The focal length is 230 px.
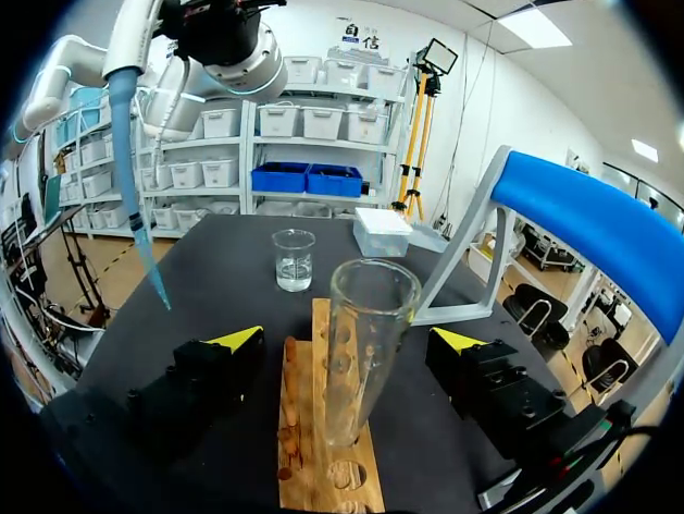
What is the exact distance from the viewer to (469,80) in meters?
1.676

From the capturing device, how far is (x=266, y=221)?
23.47 inches

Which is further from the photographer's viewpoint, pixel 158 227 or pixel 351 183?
pixel 158 227

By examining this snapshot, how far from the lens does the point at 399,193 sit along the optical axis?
5.457ft

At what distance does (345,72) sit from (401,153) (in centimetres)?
76.9

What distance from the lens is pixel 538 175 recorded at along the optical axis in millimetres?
157

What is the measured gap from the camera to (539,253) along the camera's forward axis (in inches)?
86.51

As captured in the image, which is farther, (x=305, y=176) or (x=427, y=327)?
(x=305, y=176)

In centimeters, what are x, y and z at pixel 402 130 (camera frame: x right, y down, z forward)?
(45.1, -94.6, 148.6)

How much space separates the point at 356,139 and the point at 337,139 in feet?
0.445

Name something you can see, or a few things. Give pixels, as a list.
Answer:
- clear test tube (360, 354)

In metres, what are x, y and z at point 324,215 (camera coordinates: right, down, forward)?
(-0.158, -0.379, 2.052)

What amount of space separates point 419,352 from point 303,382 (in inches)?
6.36

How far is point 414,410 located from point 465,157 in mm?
2683

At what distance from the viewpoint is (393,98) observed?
1.373m

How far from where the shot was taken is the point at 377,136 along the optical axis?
1501 mm

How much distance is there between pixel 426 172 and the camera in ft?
7.260

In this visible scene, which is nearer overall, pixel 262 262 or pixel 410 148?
pixel 262 262
